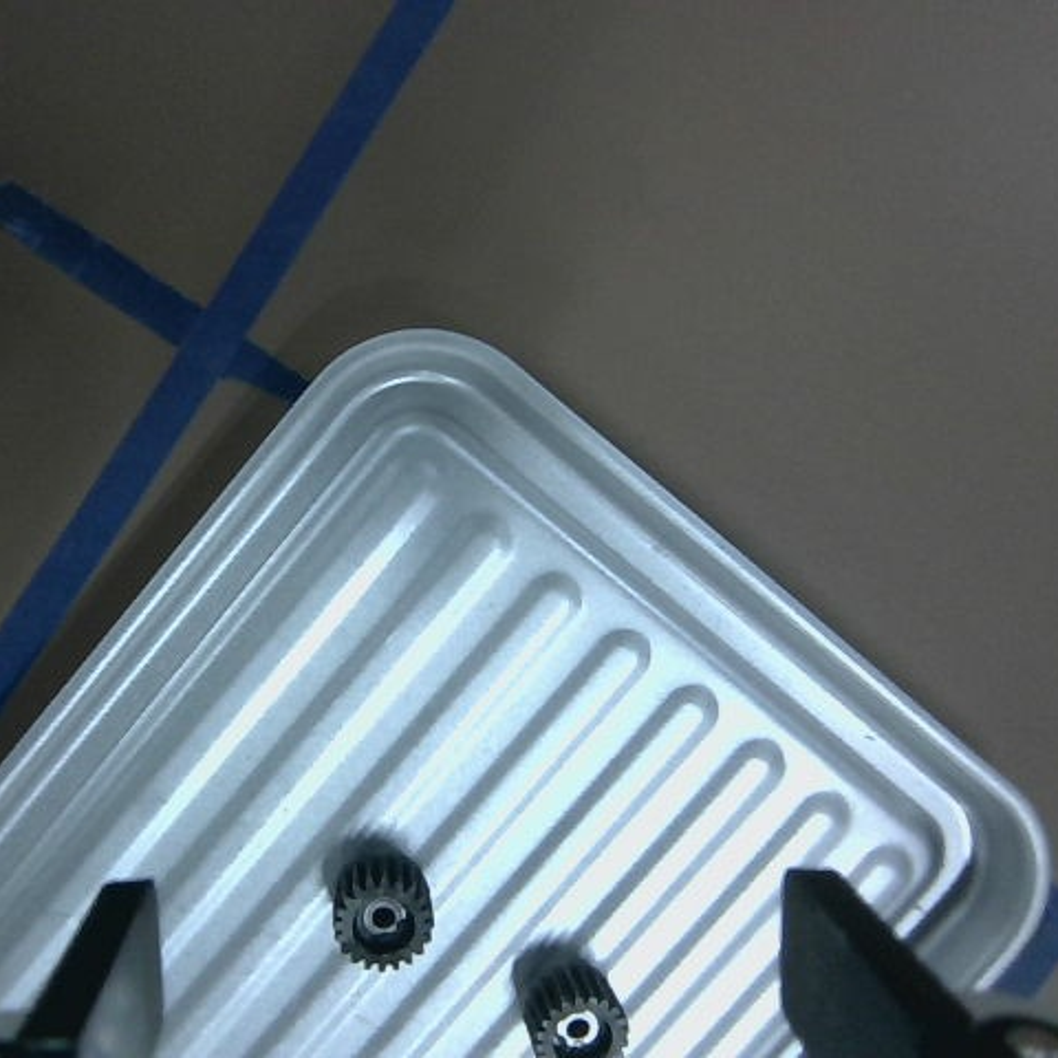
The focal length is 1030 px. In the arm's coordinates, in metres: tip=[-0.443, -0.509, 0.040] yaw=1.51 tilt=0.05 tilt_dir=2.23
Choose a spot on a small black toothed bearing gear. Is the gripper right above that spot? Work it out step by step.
Small black toothed bearing gear: at (380, 891)
Spot straight below the gripper: (431, 770)
Gap right in the picture: about -0.012 m
Gap up in the picture: about -0.022 m
Picture right, in the arm's axes = (cos(yaw), sin(yaw)) = (cos(1.51), sin(1.51)) = (0.061, 0.998)
Picture up, in the arm's axes = (-sin(yaw), cos(yaw)) = (-0.998, 0.061)
Move = gap right * picture right + gap up * picture up = -0.012 * (0.061, 0.998) + (-0.022) * (-0.998, 0.061) = (0.021, -0.013) m
New position = tip + move = (-0.443, -0.509) + (0.021, -0.013) = (-0.422, -0.522) m
Length of the move = sqrt(0.021^2 + (-0.013)^2) = 0.025 m
Lined up (within 0.02 m)? 0.025 >= 0.02, so no
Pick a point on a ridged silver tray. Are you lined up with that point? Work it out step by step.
Ridged silver tray: at (444, 633)
Spot straight below the gripper: (431, 770)
Gap right in the picture: about 0.003 m
Gap up in the picture: about 0.030 m
Picture right, in the arm's axes = (cos(yaw), sin(yaw)) = (cos(1.51), sin(1.51)) = (0.061, 0.998)
Picture up, in the arm's axes = (-sin(yaw), cos(yaw)) = (-0.998, 0.061)
Move = gap right * picture right + gap up * picture up = 0.003 * (0.061, 0.998) + 0.030 * (-0.998, 0.061) = (-0.030, 0.005) m
New position = tip + move = (-0.443, -0.509) + (-0.030, 0.005) = (-0.473, -0.504) m
Length of the move = sqrt((-0.030)^2 + 0.005^2) = 0.030 m
Lined up (within 0.02 m)? 0.030 >= 0.02, so no
